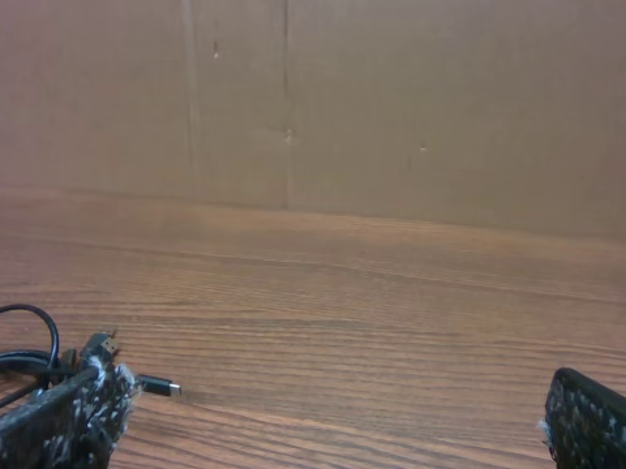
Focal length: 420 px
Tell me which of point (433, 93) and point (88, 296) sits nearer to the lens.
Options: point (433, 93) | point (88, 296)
point (88, 296)
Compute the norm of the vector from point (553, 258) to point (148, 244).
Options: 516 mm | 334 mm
516 mm
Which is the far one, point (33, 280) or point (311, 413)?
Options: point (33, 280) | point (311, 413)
point (33, 280)
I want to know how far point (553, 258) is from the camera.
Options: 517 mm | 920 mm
517 mm
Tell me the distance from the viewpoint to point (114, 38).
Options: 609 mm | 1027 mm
609 mm
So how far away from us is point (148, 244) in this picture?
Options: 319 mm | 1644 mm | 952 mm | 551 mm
551 mm
